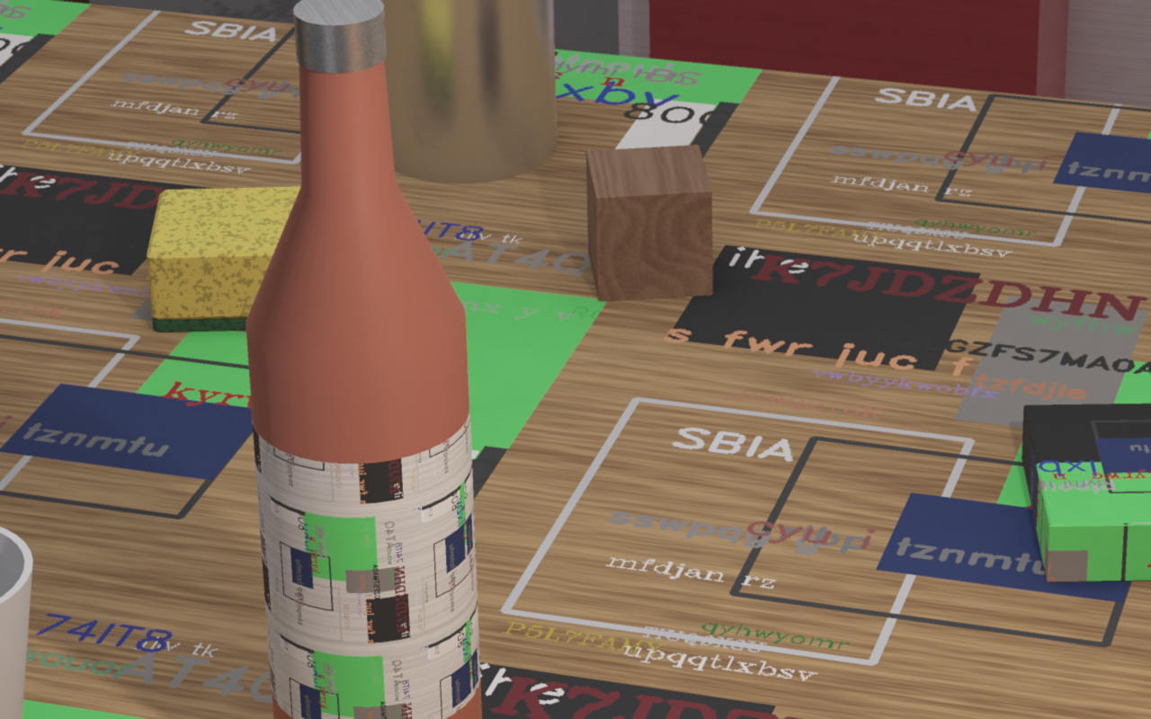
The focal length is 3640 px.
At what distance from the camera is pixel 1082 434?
1502 millimetres

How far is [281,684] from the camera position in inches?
51.10

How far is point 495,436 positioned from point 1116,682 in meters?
0.317

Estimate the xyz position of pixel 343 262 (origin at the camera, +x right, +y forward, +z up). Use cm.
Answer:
(-7.8, 121.8, 3.2)

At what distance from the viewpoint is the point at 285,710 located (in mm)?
1302

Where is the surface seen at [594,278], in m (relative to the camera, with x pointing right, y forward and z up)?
(0.009, 1.696, 0.038)

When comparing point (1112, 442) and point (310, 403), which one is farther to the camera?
point (1112, 442)

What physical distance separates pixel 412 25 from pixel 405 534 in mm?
564

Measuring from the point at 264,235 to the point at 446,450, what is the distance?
429 mm

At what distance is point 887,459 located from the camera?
1.542 m

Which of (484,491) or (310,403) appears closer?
(310,403)

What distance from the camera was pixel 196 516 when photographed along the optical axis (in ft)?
4.959

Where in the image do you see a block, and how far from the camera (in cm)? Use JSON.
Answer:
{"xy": [649, 223], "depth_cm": 166.6}

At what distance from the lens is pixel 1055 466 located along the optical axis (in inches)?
58.17

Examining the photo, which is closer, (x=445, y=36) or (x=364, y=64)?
(x=364, y=64)

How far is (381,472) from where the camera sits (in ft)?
4.066

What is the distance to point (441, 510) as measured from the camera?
1.259 meters

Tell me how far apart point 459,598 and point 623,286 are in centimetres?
41.9
